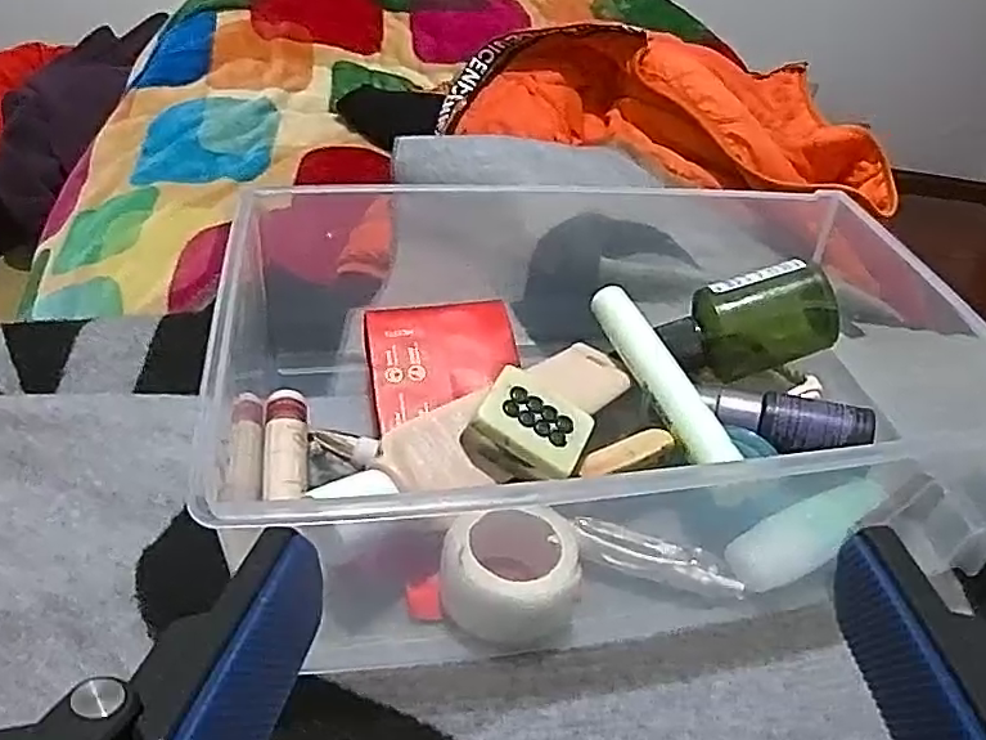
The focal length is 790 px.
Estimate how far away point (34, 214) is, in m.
0.683
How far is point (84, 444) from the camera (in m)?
0.236
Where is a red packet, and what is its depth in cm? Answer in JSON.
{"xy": [433, 354], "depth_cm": 28.1}
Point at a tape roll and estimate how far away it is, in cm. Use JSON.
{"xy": [512, 564], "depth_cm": 18.1}
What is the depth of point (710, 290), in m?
0.315
